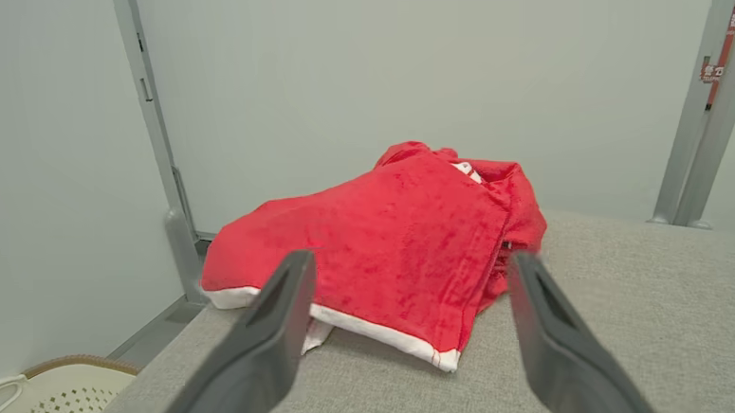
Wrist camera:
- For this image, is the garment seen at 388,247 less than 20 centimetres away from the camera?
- no
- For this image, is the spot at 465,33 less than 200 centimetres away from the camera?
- yes
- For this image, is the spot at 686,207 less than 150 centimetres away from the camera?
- yes
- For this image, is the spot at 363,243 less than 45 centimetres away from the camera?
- yes
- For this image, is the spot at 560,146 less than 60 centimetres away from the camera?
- no
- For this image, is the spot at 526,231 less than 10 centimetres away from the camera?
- no
